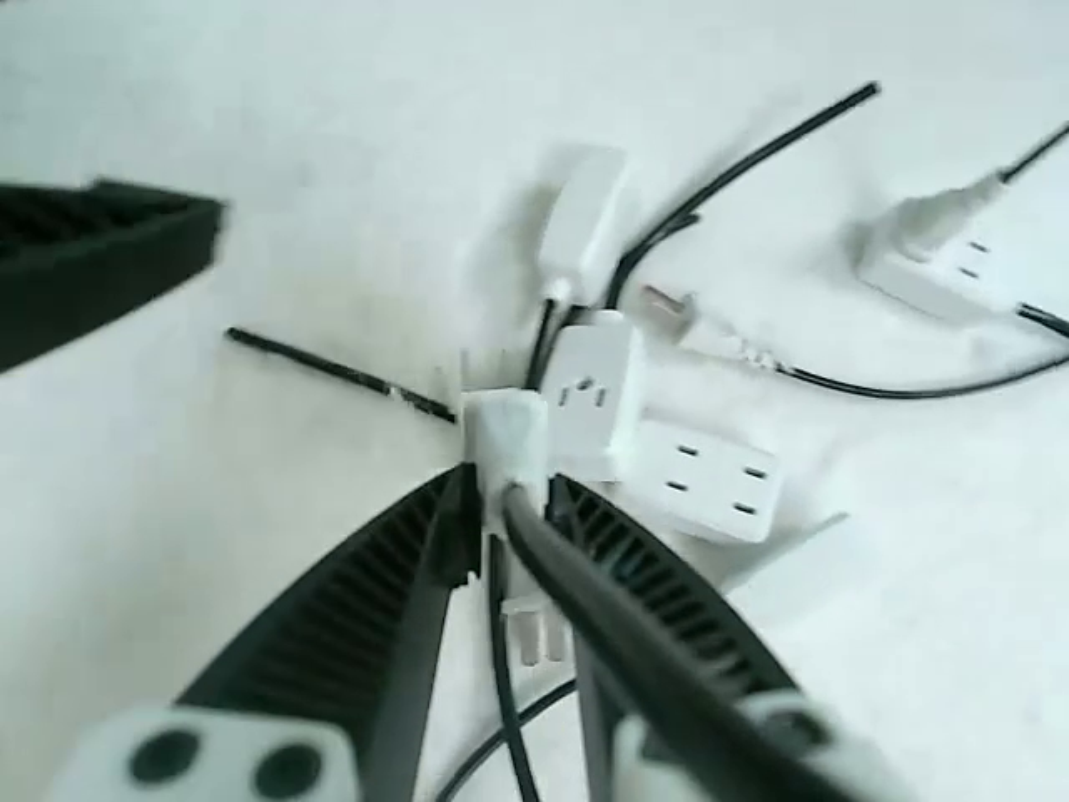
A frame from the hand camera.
Question: How much is the width of the white plug at (x=580, y=249)?
Answer: 0.028 meters.

